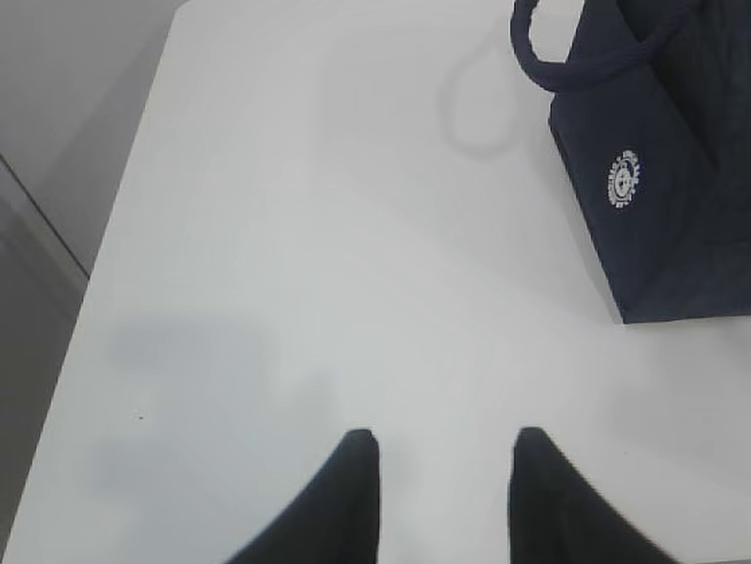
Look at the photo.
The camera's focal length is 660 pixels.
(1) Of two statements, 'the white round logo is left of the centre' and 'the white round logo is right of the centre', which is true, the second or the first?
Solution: the second
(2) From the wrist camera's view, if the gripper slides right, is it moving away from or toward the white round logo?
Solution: toward
